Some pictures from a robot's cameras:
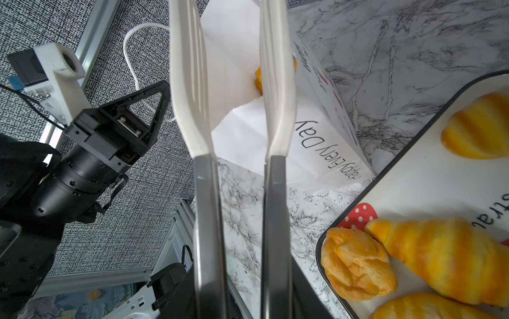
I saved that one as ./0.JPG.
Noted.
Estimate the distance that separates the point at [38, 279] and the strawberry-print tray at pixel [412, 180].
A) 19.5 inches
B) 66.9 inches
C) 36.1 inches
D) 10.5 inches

A

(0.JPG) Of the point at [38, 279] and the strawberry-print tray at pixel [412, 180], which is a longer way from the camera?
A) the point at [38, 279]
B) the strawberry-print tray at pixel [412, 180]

B

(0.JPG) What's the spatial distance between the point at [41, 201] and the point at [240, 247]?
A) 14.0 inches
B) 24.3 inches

A

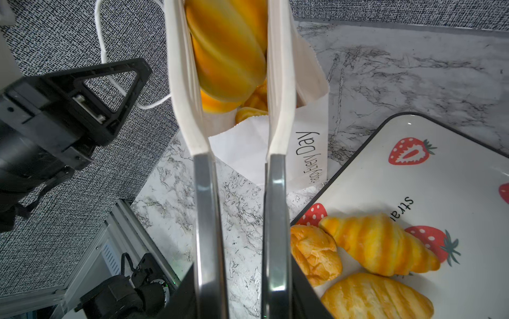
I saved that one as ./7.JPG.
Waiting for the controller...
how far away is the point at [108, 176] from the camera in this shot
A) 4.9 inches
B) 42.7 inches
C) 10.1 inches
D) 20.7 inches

D

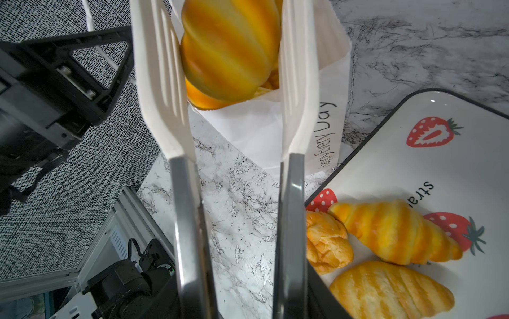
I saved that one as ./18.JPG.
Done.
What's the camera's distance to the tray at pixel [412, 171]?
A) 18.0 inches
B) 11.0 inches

B

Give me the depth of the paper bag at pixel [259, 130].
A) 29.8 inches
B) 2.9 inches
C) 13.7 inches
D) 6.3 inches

D

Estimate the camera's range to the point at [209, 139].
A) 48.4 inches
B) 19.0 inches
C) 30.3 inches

B

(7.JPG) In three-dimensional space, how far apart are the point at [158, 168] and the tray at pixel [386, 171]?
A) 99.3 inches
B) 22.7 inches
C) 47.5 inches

B

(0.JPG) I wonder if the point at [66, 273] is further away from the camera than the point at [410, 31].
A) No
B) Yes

B

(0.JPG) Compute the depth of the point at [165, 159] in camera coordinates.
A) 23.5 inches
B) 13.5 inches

A

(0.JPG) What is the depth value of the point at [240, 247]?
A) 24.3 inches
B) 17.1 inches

B

